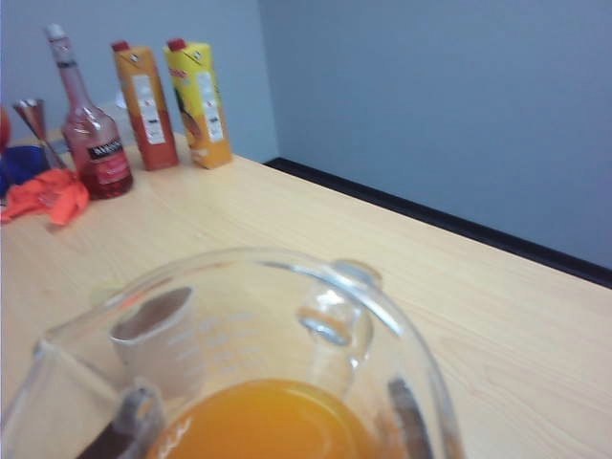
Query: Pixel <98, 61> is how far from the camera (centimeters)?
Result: ~171.5cm
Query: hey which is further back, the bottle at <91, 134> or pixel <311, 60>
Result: pixel <311, 60>
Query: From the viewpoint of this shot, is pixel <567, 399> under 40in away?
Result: yes
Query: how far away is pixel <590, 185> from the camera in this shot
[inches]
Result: ~59.9in
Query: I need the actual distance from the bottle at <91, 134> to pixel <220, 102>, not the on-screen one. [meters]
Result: ~0.245m
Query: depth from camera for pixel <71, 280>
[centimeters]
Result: ~60.0cm
